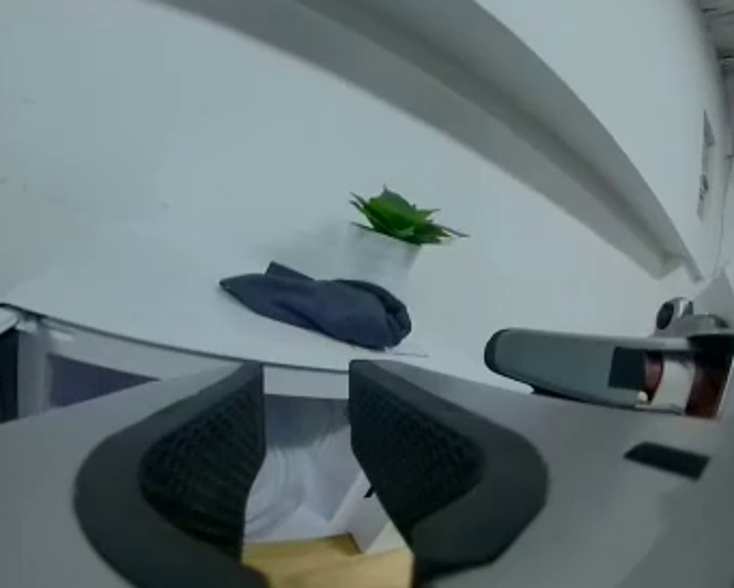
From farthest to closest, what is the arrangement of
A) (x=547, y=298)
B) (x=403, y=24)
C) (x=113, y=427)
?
(x=547, y=298) → (x=403, y=24) → (x=113, y=427)

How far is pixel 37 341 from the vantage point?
14.3cm

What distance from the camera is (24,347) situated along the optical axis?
13.7 centimetres

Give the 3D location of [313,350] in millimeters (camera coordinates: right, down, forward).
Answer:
(-41, 45, 260)

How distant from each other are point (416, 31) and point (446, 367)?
565 mm

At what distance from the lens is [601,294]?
3.703 ft

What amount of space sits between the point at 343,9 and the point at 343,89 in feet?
0.484

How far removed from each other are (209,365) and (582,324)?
1.247 metres

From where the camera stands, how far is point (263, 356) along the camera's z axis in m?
0.222

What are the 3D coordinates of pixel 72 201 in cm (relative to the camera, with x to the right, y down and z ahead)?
(-41.7, -11.0, 33.4)

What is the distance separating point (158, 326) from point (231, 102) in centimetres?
36.8

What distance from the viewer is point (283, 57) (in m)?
0.402

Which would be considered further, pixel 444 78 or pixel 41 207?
pixel 444 78

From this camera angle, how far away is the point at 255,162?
1.450 ft

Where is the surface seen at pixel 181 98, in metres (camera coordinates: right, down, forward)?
(-0.262, -0.273, 0.357)

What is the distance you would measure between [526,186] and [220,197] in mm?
698

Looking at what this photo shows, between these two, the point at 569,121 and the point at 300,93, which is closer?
the point at 300,93

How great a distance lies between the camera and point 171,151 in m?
0.378

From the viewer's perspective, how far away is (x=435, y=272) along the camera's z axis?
0.683 m

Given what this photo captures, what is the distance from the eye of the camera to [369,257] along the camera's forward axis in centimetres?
41.0

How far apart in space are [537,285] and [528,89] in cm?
51.3

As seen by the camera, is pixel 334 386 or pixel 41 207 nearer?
pixel 334 386

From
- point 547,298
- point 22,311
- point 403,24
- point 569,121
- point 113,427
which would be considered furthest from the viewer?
point 547,298
